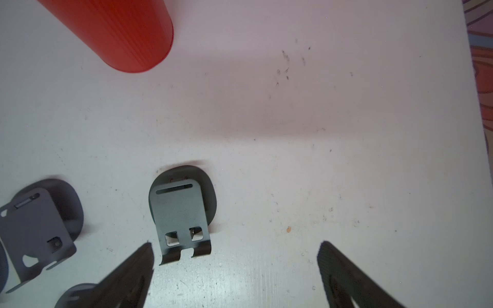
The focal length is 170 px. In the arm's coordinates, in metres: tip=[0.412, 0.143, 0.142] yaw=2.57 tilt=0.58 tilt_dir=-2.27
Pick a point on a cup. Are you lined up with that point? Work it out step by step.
Cup: at (128, 35)
Where the gripper would land: (230, 206)
Offset right in the picture: about -0.115 m
Offset up in the picture: about 0.178 m
Picture right, in the arm's axes = (cos(yaw), sin(yaw)) = (cos(2.57), sin(2.57)) = (-0.841, 0.541)
Picture up, in the arm's axes = (-sin(yaw), cos(yaw)) = (-0.541, -0.841)
Move = offset right * picture right + offset up * picture up = -0.115 * (-0.841, 0.541) + 0.178 * (-0.541, -0.841) = (0.000, -0.212) m
Goal = tip + move = (0.412, 0.143) + (0.000, -0.212) = (0.412, -0.069) m
Length of the move = sqrt(0.000^2 + (-0.212)^2) = 0.212 m
Lined up (within 0.02 m)? 0.212 >= 0.02, so no
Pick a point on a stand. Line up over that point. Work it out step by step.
Stand: at (181, 210)
Where the gripper would land: (230, 206)
Offset right in the picture: about -0.059 m
Offset up in the picture: about 0.000 m
Picture right, in the arm's axes = (cos(yaw), sin(yaw)) = (cos(2.57), sin(2.57)) = (-0.841, 0.541)
Picture up, in the arm's axes = (-sin(yaw), cos(yaw)) = (-0.541, -0.841)
Move = offset right * picture right + offset up * picture up = -0.059 * (-0.841, 0.541) + 0.000 * (-0.541, -0.841) = (0.050, -0.032) m
Goal = tip + move = (0.412, 0.143) + (0.050, -0.032) = (0.462, 0.111) m
Length of the move = sqrt(0.050^2 + (-0.032)^2) = 0.059 m
Lined up before moving (within 0.02 m)? 0.059 >= 0.02, so no
